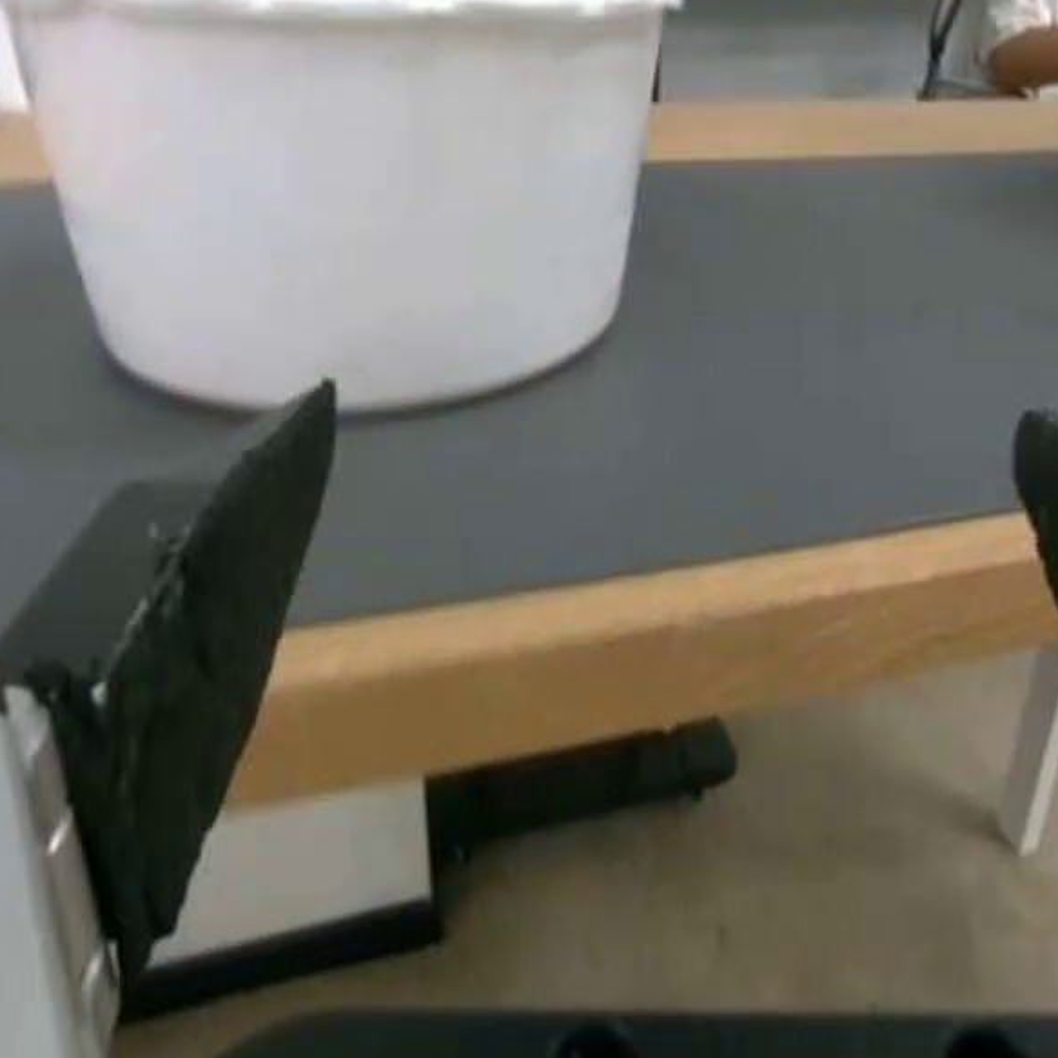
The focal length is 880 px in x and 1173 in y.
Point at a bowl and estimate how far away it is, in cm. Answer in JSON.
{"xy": [333, 164], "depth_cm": 22.3}
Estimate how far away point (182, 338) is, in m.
0.252
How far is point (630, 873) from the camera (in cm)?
115.2
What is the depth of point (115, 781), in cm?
7.8
